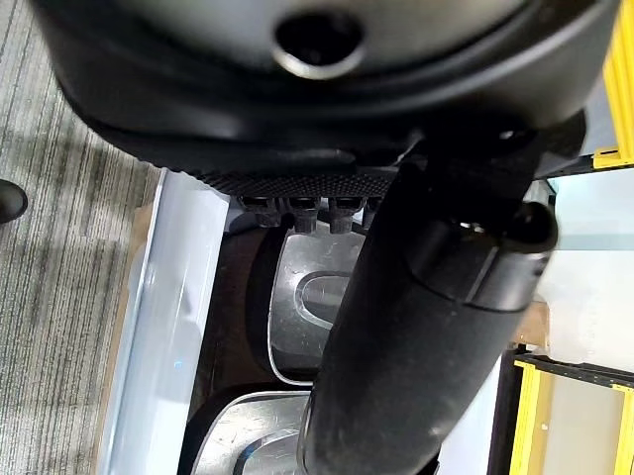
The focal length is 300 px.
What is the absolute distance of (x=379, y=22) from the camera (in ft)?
0.134

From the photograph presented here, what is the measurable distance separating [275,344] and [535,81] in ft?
0.772

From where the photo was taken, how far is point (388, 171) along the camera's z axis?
7.0cm

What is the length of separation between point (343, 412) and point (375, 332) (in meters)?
0.026

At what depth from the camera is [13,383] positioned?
0.501 m

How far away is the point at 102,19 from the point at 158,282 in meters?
0.145

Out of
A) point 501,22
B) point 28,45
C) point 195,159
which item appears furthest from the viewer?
point 28,45

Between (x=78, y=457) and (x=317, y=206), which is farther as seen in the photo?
(x=78, y=457)

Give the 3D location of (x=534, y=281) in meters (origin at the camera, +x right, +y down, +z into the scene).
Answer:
(0.039, 0.006, 0.058)

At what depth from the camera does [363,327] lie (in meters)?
0.069

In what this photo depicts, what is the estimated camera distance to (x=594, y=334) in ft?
4.275

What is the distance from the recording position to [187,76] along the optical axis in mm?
46

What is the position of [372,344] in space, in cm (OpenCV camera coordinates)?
(0.9, 2.2, 6.8)

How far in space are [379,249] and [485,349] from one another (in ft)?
0.099

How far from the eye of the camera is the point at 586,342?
51.37 inches

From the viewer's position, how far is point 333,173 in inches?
2.76

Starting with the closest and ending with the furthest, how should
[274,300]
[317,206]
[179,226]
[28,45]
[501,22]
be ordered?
[501,22] < [317,206] < [179,226] < [274,300] < [28,45]

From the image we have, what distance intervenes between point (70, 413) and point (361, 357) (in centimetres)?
76.7

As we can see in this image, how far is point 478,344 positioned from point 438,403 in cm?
1.8

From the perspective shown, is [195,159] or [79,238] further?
[79,238]

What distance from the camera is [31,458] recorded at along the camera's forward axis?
530 mm

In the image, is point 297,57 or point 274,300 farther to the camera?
point 274,300

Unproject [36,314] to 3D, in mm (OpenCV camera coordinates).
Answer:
(-508, 113, 513)
